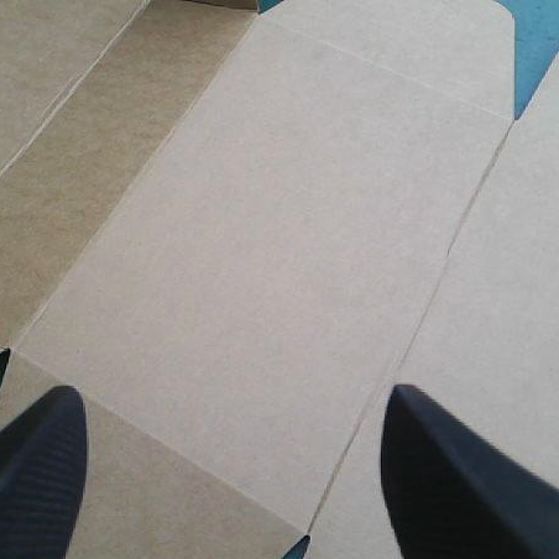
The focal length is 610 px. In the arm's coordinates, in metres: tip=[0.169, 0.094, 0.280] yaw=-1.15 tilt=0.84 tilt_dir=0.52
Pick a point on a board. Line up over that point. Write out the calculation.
Board: at (236, 247)
Spot straight below the gripper: (263, 518)
Offset right in the picture ≈ -0.013 m
Offset up in the picture ≈ 0.149 m
Picture right, in the arm's axes = (cos(yaw), sin(yaw)) = (cos(-1.15), sin(-1.15)) = (0.408, -0.913)
Picture up, in the arm's axes = (-sin(yaw), cos(yaw)) = (0.913, 0.408)
Move = offset right * picture right + offset up * picture up = -0.013 * (0.408, -0.913) + 0.149 * (0.913, 0.408) = (0.131, 0.073) m
New position = tip + move = (0.169, 0.094) + (0.131, 0.073) = (0.300, 0.167) m
Length of the move = sqrt(0.131^2 + 0.073^2) = 0.150 m
Already lined up (within 0.02 m)? 0.150 >= 0.02, so no
